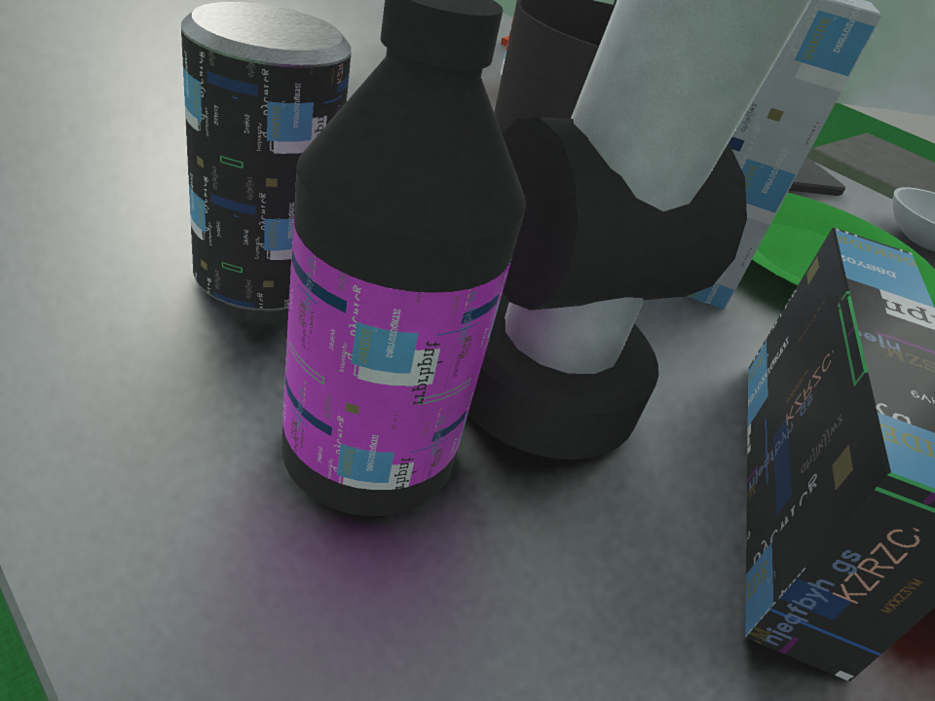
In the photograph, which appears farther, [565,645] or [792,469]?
[792,469]

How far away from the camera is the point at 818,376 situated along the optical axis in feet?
0.880

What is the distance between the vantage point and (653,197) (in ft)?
0.761

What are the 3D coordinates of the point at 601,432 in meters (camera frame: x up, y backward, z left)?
(-0.034, -0.283, -0.055)

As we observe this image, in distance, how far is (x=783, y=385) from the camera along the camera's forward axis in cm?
30.6

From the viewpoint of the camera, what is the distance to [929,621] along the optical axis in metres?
0.266

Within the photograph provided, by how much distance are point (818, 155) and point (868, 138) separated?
1.108 ft

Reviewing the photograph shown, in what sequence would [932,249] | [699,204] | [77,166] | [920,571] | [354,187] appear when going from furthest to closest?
[932,249] → [77,166] → [699,204] → [920,571] → [354,187]

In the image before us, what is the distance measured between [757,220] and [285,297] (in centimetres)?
25.9

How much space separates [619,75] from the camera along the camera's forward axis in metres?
0.214

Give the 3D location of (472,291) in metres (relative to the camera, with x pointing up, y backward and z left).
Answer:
(0.017, -0.199, -0.002)

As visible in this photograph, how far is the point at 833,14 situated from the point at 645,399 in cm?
20.6

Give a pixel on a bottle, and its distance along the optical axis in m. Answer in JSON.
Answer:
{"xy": [398, 265], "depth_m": 0.185}

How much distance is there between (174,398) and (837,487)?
242 millimetres

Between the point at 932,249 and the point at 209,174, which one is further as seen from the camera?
the point at 932,249

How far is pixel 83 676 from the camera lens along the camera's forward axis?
0.626ft

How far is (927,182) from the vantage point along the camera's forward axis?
189.4cm

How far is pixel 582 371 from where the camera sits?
0.284 metres
